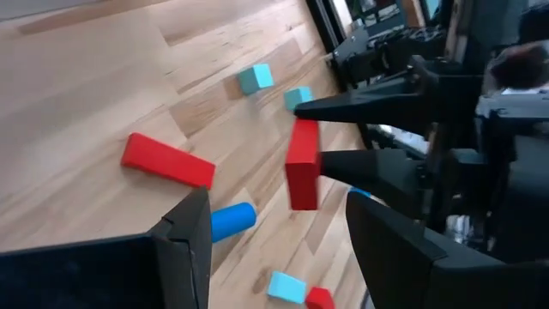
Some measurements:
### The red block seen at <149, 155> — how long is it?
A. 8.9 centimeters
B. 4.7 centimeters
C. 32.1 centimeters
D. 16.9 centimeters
A

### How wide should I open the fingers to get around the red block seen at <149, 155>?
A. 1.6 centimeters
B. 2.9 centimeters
B

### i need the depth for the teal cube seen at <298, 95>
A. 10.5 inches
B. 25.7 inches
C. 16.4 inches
C

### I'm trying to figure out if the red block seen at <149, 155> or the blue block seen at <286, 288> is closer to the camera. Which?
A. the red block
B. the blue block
A

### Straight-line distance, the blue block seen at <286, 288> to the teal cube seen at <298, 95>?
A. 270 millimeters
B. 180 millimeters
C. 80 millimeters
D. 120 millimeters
A

